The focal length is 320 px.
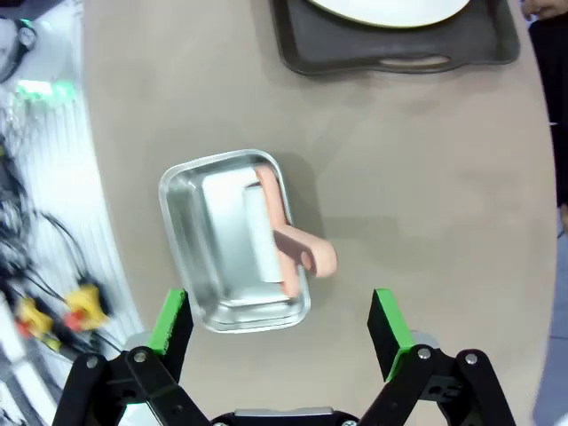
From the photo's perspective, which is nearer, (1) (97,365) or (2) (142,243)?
(1) (97,365)

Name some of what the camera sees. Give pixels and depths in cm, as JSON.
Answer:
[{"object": "steel pan", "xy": [232, 240], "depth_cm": 37.6}, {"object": "tray", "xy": [390, 53], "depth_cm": 31.0}]

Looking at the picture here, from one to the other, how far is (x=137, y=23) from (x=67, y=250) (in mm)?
490

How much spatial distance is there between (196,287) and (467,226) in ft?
1.067

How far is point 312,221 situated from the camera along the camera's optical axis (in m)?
0.363

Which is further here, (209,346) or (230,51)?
(209,346)

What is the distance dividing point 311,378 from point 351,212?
233 millimetres

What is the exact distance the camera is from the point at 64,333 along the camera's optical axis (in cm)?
60.9

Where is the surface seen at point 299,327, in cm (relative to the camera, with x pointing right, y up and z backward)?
(1.8, -13.8, -39.0)

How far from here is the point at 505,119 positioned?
1.028 ft

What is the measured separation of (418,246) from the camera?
1.163 feet

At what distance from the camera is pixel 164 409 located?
67 millimetres

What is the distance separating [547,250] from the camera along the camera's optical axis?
1.095ft

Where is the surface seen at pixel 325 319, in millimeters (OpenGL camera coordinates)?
(49, -125, -383)

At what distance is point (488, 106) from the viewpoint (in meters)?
0.314

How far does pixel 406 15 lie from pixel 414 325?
1.212ft

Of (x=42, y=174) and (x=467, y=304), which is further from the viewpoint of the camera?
(x=42, y=174)

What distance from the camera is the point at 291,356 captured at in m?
0.398
